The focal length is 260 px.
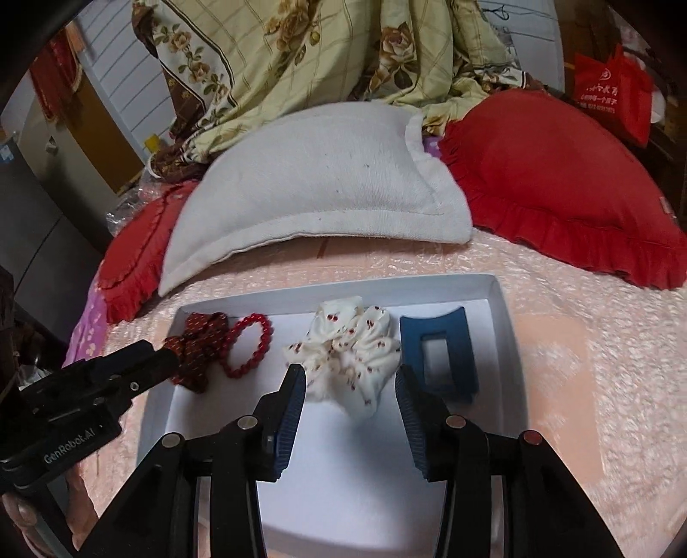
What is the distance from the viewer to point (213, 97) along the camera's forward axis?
58.1 cm

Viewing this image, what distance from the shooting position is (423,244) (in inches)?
9.87

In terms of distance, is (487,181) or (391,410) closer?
(391,410)

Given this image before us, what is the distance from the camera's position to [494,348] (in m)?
0.178

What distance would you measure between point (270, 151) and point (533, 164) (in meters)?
0.291

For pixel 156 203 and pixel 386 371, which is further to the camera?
pixel 156 203

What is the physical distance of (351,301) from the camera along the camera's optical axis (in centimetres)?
19.4

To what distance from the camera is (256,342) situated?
249mm

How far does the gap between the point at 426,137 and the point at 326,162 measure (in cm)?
30.2

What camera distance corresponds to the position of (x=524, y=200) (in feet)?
0.697

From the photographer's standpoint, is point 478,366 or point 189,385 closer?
point 478,366

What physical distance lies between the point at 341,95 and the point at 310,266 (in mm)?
542

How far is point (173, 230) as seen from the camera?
36.2cm

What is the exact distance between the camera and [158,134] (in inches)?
28.62

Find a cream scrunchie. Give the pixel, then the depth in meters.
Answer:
(357, 356), 0.174 meters

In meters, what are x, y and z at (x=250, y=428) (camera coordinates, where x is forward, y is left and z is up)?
(0.071, 0.029, -0.038)

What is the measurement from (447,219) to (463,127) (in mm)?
232

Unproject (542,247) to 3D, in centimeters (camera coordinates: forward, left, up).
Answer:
(20.3, -19.1, 5.6)
